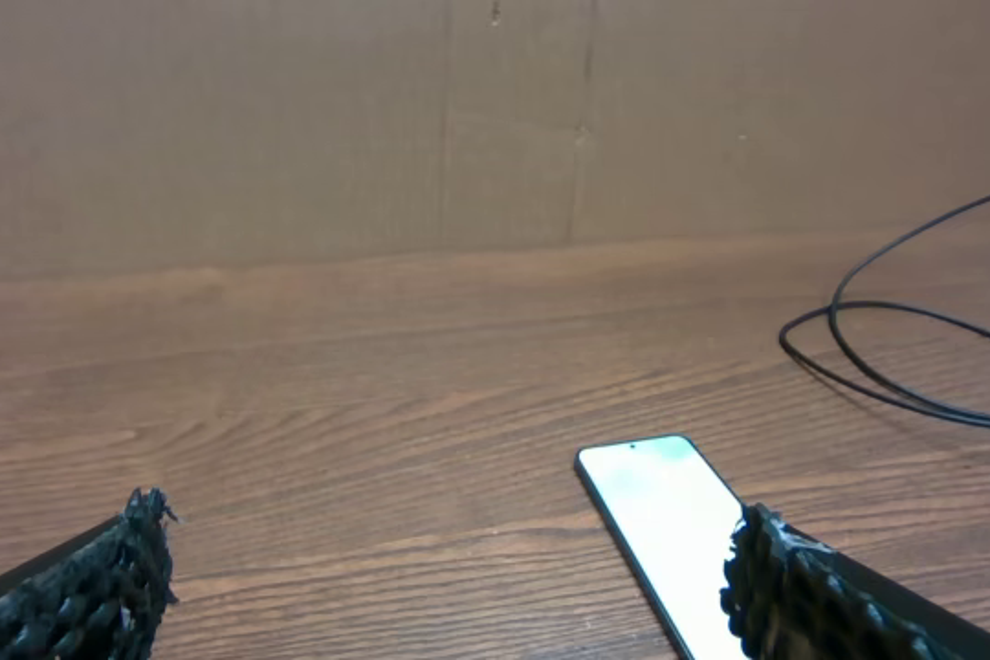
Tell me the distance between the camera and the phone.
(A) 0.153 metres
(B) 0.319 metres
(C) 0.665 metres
B
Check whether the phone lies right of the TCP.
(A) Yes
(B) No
A
